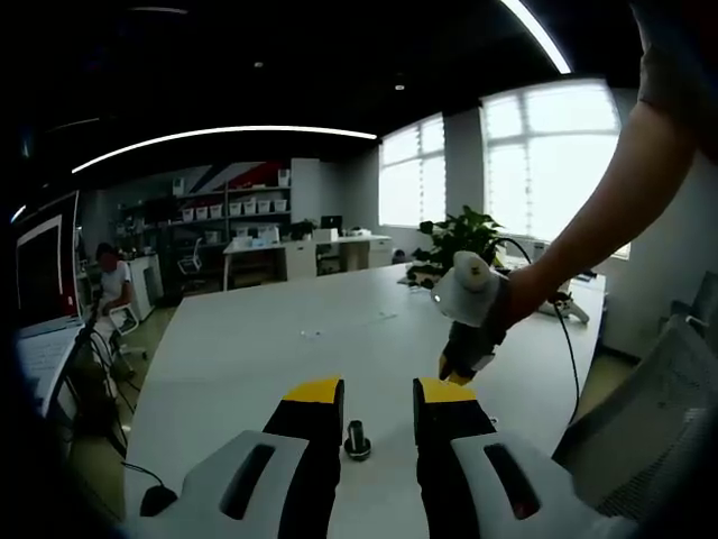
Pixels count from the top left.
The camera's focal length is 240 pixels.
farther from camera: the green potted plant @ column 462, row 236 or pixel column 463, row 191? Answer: pixel column 463, row 191
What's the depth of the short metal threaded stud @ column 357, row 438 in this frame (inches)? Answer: 9.7
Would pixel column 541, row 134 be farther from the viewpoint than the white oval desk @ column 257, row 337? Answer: yes
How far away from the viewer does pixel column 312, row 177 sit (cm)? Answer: 550.4
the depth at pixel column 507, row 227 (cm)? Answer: 240.0
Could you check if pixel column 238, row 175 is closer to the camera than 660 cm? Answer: yes
